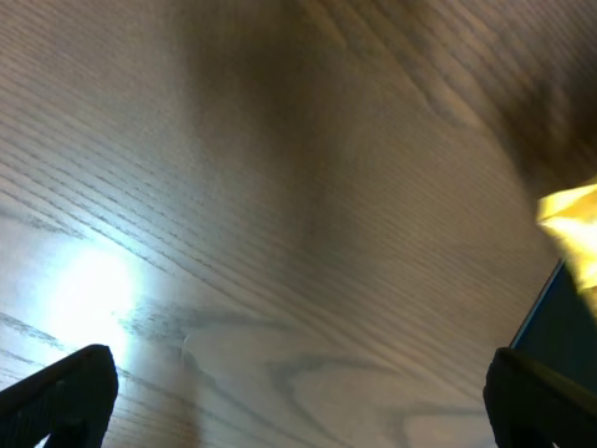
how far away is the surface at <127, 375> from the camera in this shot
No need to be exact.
27cm
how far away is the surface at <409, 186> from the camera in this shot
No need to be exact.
29cm
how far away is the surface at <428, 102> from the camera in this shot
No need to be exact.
28cm
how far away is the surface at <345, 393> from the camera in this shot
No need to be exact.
31cm
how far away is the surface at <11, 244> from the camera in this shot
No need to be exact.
23cm
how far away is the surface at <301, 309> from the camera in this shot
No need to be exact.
29cm
